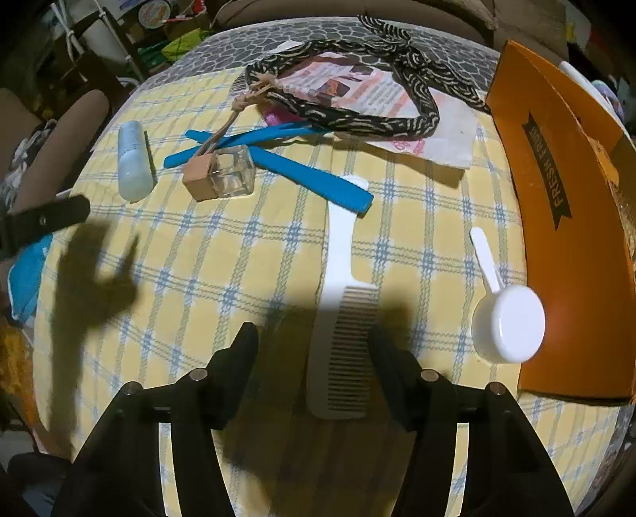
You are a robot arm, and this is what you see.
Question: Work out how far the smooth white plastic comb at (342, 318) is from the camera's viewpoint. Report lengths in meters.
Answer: 0.125 m.

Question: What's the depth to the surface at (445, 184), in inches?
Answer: About 6.0 in.

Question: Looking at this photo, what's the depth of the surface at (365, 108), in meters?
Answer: Depth: 0.169 m.

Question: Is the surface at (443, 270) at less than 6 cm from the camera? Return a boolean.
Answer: False

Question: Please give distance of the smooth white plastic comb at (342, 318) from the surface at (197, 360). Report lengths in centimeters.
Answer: About 8.4 cm apart.

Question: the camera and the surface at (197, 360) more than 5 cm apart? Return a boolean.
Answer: True

